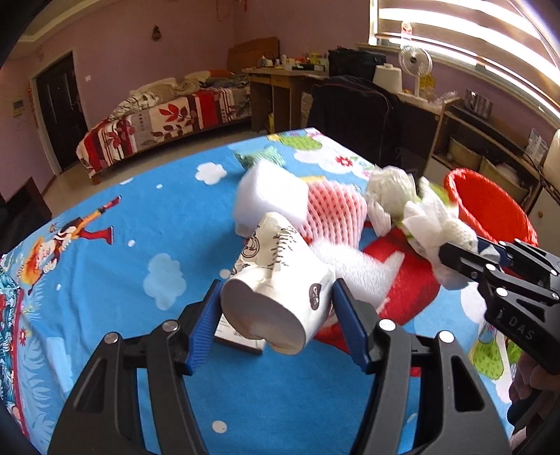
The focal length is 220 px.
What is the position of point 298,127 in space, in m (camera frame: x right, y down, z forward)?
(0.143, -0.766, 1.482)

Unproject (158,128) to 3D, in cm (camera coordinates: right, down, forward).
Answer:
(-116.1, -98.1, 166.7)

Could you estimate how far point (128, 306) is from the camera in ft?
0.645

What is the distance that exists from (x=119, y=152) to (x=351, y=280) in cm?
229.1

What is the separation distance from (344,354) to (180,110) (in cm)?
221.5

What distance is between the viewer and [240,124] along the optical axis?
7.761 ft

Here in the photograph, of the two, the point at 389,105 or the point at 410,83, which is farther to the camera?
the point at 410,83

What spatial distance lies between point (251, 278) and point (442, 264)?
0.467 feet

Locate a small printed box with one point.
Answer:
(238, 338)

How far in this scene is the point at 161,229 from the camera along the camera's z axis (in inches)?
11.29

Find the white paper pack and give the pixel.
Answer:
(277, 280)

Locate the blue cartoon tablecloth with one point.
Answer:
(116, 280)

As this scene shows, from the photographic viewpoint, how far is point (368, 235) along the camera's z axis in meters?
0.267

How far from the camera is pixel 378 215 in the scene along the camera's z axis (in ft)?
0.824

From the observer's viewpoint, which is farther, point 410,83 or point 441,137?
point 410,83

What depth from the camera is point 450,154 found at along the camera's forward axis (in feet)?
2.191

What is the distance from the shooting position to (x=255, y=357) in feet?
0.548

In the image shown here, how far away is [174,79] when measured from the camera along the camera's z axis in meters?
2.143

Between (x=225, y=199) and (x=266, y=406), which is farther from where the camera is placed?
(x=225, y=199)

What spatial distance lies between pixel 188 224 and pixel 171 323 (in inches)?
9.54
